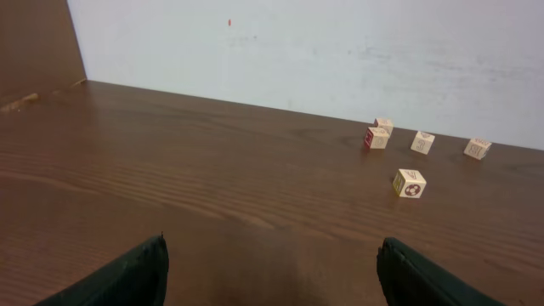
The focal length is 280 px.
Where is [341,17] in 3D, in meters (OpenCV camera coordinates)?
(0.124, -0.254, 0.510)

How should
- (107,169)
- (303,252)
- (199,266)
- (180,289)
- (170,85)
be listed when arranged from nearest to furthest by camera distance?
(180,289) < (199,266) < (303,252) < (107,169) < (170,85)

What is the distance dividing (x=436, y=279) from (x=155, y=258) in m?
0.08

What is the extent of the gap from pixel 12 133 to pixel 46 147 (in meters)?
0.08

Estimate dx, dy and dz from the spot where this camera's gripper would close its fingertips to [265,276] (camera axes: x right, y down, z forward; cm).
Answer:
(-0.8, 8.6, 17.3)

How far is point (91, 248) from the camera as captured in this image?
276mm

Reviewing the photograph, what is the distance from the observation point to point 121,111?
1.790 feet

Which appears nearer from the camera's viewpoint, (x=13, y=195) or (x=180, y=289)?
(x=180, y=289)

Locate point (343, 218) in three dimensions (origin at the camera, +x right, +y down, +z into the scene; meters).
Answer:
(0.087, 0.081, 0.348)

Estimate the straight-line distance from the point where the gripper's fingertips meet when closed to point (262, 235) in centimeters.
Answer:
22.4

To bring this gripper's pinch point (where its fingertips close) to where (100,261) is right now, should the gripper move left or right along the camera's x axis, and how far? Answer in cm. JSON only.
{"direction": "left", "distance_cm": 16.8}

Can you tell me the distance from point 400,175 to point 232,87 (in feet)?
1.30

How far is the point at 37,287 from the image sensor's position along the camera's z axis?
23.8cm

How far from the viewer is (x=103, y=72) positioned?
653mm

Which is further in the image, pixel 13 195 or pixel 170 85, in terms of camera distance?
pixel 170 85

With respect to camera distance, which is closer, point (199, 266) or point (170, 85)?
point (199, 266)

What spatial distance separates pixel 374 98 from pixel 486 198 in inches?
10.67

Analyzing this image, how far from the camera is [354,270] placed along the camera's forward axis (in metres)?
0.28

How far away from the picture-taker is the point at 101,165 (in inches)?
15.50

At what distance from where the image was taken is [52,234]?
0.940 feet

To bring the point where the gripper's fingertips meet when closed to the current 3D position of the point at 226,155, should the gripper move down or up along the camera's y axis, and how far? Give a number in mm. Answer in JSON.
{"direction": "up", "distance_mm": 32}

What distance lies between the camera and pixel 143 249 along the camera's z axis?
8.0 cm

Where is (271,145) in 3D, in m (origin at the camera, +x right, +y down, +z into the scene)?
(-0.005, -0.014, 0.485)

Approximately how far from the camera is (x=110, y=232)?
295mm

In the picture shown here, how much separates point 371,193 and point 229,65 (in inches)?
15.53

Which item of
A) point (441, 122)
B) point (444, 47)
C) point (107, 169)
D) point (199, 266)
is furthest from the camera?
point (441, 122)

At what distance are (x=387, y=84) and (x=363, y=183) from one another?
25.2 centimetres
